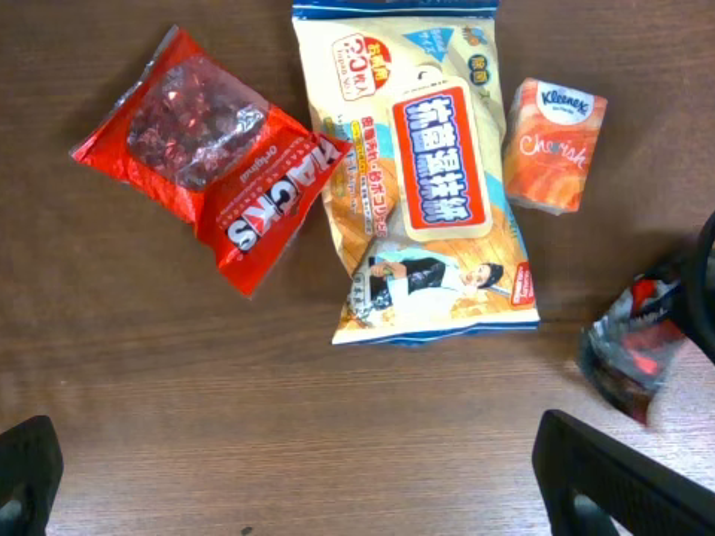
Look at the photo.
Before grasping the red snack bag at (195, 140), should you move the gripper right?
No.
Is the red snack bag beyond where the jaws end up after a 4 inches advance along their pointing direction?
Yes.
